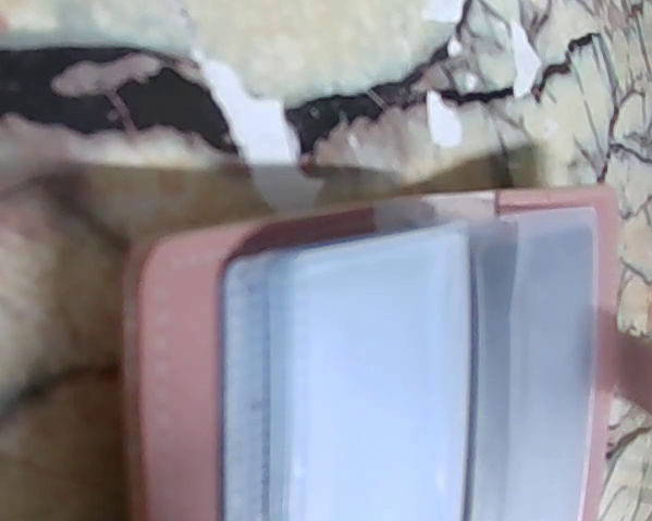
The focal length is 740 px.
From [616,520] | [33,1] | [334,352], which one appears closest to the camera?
[33,1]

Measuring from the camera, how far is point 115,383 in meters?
0.087

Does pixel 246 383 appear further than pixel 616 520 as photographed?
No

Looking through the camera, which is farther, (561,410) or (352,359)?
(561,410)

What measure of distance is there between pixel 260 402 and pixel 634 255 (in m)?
0.259

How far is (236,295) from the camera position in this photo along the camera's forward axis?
8.6 cm

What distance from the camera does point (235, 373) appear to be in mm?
87

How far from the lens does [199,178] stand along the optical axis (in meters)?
0.098

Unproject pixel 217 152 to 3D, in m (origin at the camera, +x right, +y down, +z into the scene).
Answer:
(-0.015, -0.015, 0.100)

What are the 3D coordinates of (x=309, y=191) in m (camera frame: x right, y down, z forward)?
(-0.003, -0.011, 0.117)

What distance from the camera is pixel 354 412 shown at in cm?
10.4

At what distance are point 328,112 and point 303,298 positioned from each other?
0.132 feet

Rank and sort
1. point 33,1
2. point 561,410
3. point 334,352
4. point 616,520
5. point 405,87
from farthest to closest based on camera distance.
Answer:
point 616,520 → point 561,410 → point 405,87 → point 334,352 → point 33,1

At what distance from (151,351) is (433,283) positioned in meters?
0.055

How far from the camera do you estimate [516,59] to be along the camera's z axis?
0.187 m

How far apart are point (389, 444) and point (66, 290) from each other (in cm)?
5.6

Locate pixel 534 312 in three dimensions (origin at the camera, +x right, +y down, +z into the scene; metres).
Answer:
(0.046, 0.011, 0.154)

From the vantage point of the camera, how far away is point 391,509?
113mm

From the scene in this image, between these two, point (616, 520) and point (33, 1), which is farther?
point (616, 520)

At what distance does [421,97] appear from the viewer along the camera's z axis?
0.475ft

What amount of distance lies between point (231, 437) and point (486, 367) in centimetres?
6.6

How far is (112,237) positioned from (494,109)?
0.383 ft

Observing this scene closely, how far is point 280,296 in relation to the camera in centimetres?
9.1
